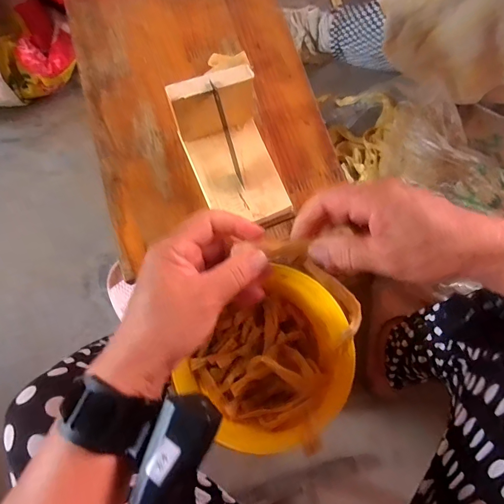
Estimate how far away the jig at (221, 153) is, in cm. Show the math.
Opposite edges: (215, 71), (259, 223)
Actual size ≈ 14.5 cm
Size in the image = √((259 − 215)² + (223 − 71)²) = 158 px
Focal length ≈ 390 px
Depth = focal length × actual size ÷ size in the image = 390 × 14.5 ÷ 158 = 35.8 cm
